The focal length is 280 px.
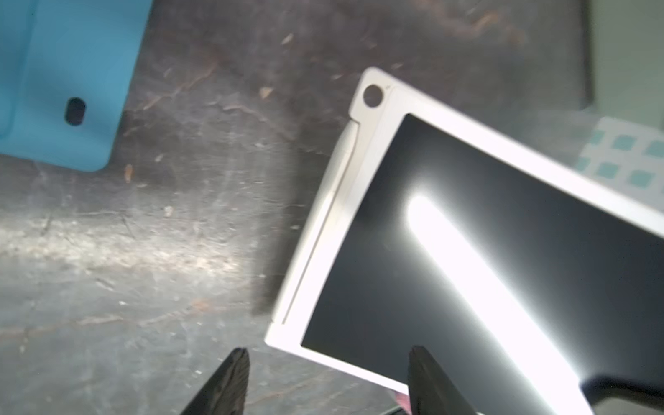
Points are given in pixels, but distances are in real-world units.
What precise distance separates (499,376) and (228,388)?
15.9cm

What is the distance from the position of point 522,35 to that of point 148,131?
0.31 m

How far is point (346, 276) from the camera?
0.425ft

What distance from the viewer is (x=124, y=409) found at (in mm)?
147

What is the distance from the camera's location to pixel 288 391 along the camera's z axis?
0.24 m

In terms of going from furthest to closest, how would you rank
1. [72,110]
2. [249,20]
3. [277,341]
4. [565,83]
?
[565,83] > [277,341] > [249,20] > [72,110]

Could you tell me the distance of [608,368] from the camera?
0.549 feet

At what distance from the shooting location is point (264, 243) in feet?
0.54

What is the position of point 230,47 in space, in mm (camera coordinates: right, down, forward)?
(-43, -63, 117)

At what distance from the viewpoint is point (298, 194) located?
0.17m

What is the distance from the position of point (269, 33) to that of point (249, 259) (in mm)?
109

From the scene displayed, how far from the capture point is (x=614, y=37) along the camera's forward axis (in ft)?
1.07

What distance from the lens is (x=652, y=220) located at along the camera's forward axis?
0.446 feet

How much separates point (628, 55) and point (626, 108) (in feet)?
0.46

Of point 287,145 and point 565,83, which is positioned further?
point 565,83

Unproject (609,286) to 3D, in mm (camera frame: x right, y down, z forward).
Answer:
(141, 38, 147)

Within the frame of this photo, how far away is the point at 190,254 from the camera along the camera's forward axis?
13.8cm

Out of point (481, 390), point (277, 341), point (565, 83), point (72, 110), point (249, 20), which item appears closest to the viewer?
point (72, 110)

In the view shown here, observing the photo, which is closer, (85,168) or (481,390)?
(85,168)

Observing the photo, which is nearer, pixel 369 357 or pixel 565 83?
pixel 369 357

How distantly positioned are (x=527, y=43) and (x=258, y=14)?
27.2 centimetres

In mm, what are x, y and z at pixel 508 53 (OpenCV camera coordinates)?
(158, -129, 255)

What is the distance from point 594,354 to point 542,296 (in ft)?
0.19
